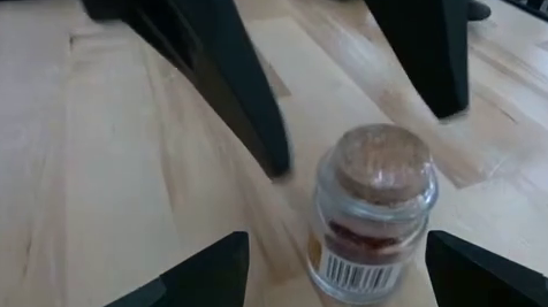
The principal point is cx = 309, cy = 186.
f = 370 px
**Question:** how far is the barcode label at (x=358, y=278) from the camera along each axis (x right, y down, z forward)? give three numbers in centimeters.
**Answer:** (1.7, 3.2, 12.7)

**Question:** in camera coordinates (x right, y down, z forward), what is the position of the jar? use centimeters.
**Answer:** (1.9, -0.2, 10.6)

